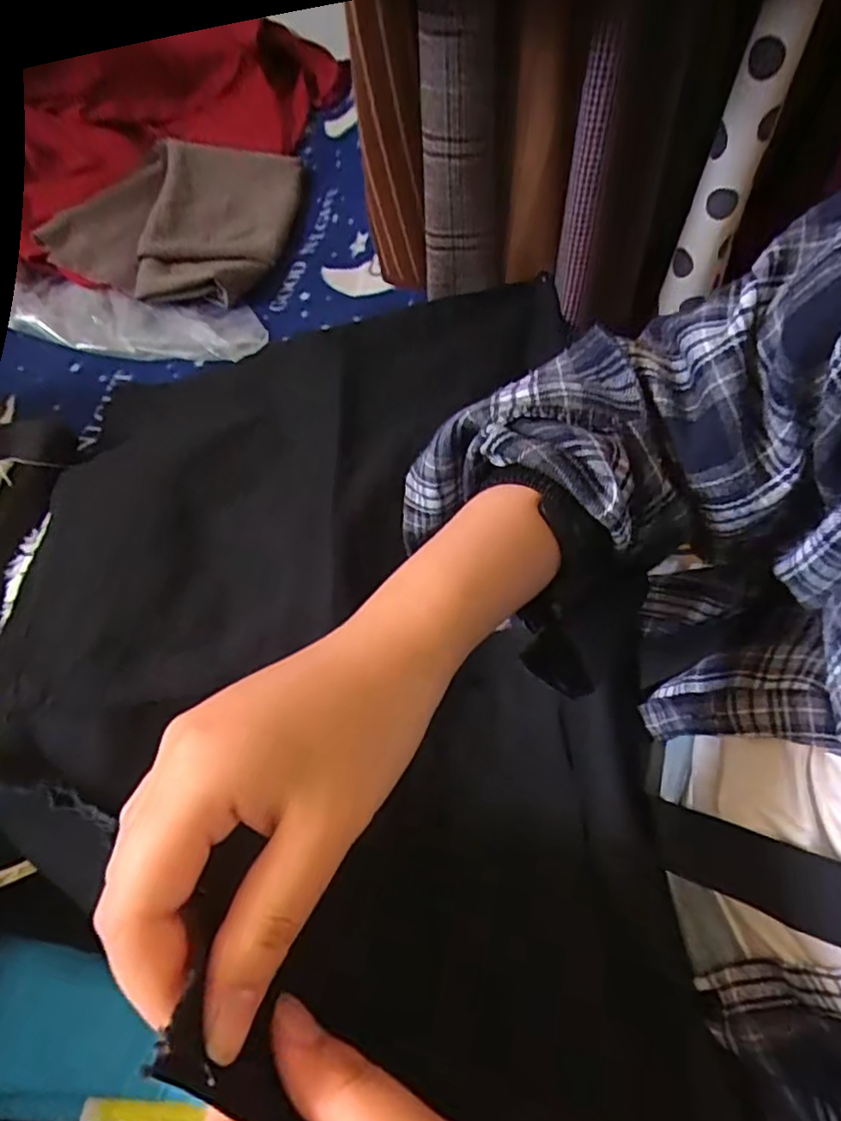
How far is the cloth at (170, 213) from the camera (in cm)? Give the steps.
Edge pixels: (36, 229), (278, 261)
Real span ≈ 29.1 cm
Span in the image = √((278 - 36)² + (261 - 229)²) = 244 px
Focal length ≈ 620 px
Depth = focal length · real span / span in the image = 620 · 29.1 / 244 = 73.9 cm
